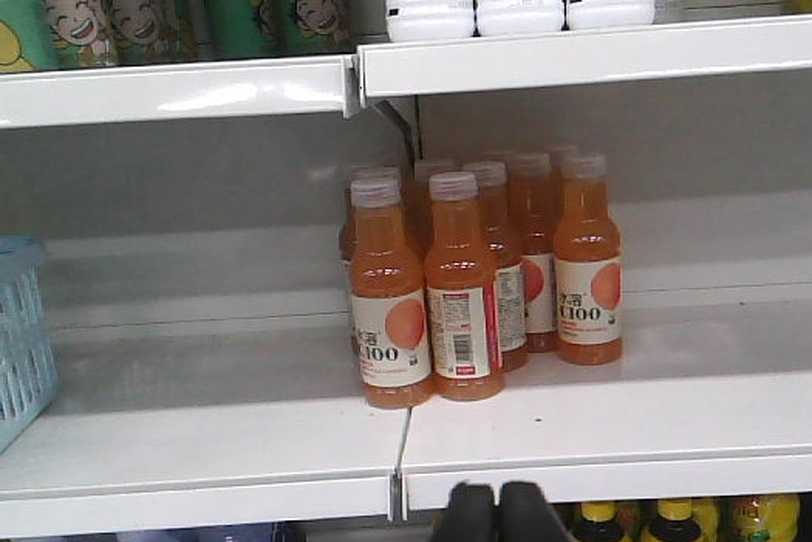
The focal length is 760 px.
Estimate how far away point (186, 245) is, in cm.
86.9
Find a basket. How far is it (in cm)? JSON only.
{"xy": [28, 380], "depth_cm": 68.2}
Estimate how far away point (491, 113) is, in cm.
82.3
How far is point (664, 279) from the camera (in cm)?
88.6
